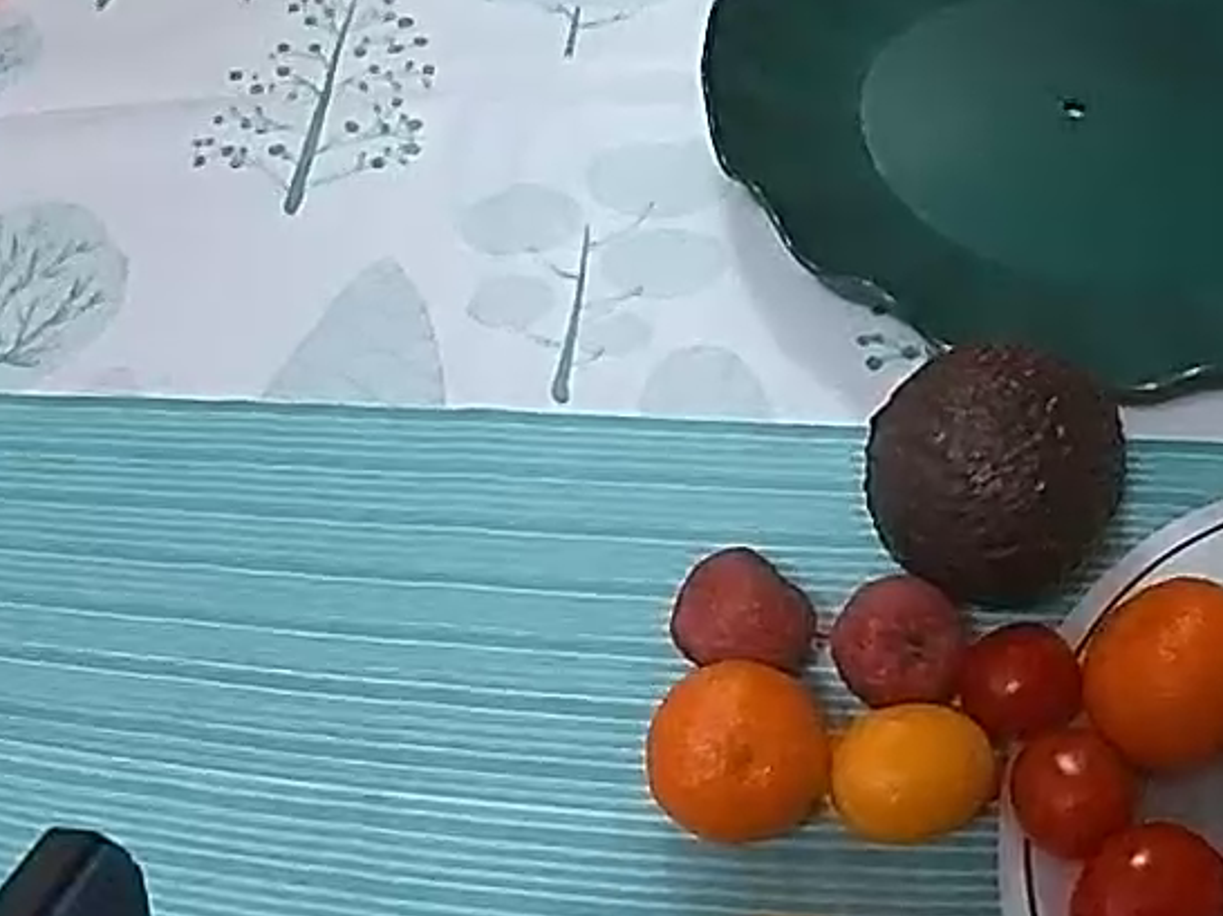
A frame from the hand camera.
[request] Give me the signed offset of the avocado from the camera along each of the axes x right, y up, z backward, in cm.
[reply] (7.0, -0.2, -29.9)
